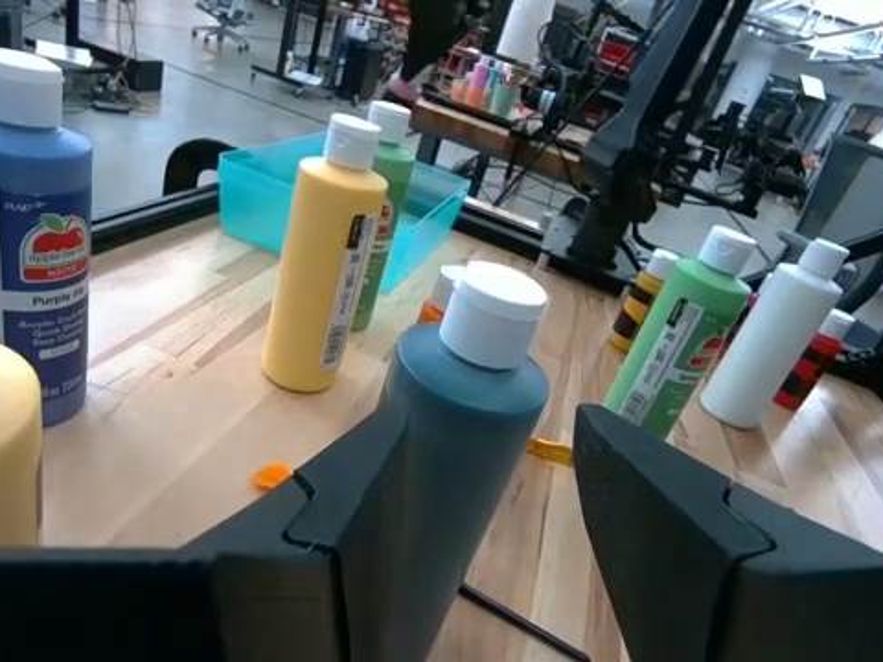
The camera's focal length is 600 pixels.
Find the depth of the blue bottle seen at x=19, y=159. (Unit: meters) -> That's 0.237 m.
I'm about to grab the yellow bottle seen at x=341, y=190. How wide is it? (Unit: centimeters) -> The yellow bottle seen at x=341, y=190: about 4.9 cm.
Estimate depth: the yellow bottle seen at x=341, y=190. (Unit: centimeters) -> That's 32.7 cm.
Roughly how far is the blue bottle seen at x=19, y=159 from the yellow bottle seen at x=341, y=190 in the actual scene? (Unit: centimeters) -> About 14.6 cm apart.
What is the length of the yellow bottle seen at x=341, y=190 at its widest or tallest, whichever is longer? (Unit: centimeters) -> It's 17.5 cm long.
